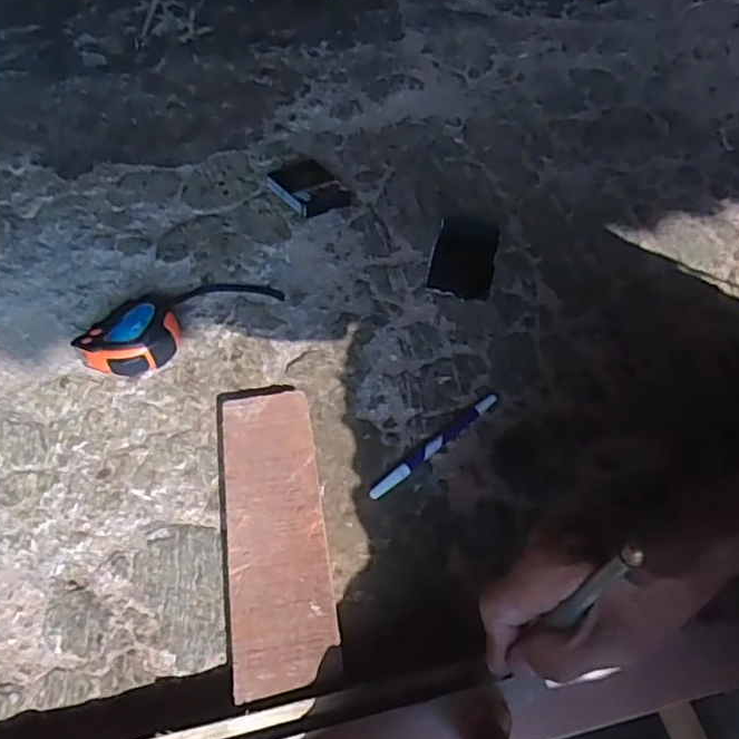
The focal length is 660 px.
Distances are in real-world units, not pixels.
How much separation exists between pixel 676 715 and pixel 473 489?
0.21 m

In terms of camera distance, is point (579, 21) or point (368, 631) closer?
point (368, 631)

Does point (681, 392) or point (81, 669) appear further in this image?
point (681, 392)

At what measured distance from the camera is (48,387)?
24.72 inches

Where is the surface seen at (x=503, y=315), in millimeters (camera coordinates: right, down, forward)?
(133, -52, 653)

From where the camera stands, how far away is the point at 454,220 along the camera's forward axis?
0.73 metres

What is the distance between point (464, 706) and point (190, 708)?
0.580ft

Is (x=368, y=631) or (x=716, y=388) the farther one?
(x=716, y=388)

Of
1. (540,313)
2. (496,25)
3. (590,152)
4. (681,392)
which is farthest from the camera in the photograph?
(496,25)

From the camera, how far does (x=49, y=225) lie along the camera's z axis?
29.89 inches

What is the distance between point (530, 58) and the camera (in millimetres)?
927

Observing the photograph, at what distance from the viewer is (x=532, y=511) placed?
0.52 meters

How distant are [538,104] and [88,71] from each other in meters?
0.63

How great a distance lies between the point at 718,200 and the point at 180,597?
0.69m

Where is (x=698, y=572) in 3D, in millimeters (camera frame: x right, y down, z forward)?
(163, 100, 318)

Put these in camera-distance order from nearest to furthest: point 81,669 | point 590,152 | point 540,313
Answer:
point 81,669 → point 540,313 → point 590,152

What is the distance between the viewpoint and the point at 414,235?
2.378 ft

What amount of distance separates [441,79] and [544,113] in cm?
14.9

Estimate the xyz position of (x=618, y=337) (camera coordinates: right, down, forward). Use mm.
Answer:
(237, -30, 625)

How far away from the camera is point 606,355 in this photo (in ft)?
2.01

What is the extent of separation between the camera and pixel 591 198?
74.7 centimetres

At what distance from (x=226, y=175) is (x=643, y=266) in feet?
1.59

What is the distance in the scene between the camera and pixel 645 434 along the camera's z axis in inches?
22.04
